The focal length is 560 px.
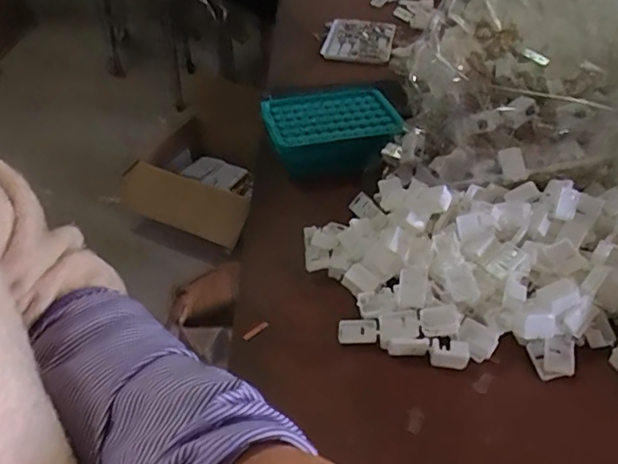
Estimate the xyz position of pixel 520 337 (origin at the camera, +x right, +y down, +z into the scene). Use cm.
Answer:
(15.3, 7.6, 40.5)

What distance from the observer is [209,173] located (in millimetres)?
1815

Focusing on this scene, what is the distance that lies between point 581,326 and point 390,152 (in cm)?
22.2

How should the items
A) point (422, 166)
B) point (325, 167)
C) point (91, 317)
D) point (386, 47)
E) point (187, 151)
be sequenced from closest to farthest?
1. point (91, 317)
2. point (422, 166)
3. point (325, 167)
4. point (386, 47)
5. point (187, 151)

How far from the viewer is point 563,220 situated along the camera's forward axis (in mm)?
437

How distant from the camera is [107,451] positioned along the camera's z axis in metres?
0.266

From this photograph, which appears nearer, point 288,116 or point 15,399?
point 15,399

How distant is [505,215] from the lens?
431 millimetres

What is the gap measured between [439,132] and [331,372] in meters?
0.247

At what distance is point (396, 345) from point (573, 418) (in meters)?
0.123

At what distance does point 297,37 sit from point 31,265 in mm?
646

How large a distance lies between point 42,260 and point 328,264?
0.696 ft

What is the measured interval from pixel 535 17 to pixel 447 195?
0.730 ft

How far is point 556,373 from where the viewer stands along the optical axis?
0.395 m

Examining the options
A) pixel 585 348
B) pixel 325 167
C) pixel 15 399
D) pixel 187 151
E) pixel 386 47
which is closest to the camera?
pixel 15 399

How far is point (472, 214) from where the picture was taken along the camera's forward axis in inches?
16.79

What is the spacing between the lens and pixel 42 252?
0.344 m

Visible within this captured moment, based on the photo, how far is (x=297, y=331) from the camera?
41.9 cm

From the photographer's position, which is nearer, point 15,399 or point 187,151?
point 15,399

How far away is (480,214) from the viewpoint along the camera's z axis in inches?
16.84

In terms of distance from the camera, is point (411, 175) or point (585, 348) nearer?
point (585, 348)

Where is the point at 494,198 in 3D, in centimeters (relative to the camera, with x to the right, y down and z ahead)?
(15.2, -2.7, 45.6)

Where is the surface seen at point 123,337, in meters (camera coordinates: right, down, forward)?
(-0.103, 0.059, 0.311)
